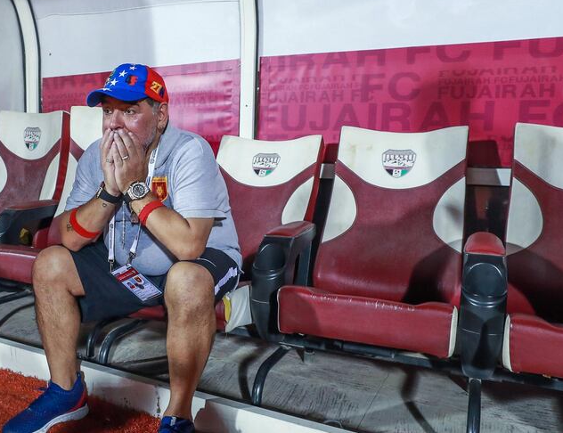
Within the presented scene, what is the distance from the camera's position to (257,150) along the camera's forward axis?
2.16 m

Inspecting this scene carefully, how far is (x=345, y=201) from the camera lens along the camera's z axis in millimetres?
1961

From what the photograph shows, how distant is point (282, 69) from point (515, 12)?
102 cm

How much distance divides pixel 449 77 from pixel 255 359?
1429mm

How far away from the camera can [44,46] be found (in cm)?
323

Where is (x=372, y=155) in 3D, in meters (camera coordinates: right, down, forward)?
(0.35, -0.24, 1.98)

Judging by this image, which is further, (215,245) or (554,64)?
(554,64)

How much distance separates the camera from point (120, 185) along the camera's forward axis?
1.38 meters

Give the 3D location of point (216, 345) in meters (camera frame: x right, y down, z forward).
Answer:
(-0.29, 0.57, 2.21)

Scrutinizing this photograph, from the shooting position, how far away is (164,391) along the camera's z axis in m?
1.48

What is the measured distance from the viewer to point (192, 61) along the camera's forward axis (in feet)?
8.90

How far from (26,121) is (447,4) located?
2.23 m

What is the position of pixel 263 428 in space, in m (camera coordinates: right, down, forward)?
(-0.05, 0.58, 1.36)

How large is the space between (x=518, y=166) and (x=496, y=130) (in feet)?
1.19

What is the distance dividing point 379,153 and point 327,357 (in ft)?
2.87

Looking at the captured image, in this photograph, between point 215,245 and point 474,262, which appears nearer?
point 474,262

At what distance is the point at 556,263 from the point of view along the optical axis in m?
1.64

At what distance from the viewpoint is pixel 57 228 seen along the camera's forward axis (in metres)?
2.26

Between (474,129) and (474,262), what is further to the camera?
(474,129)

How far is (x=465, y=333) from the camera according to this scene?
4.00 ft

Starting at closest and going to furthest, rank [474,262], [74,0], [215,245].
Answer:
1. [474,262]
2. [215,245]
3. [74,0]

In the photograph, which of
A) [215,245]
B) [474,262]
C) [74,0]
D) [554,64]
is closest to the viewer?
[474,262]

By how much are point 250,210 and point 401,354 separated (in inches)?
35.5
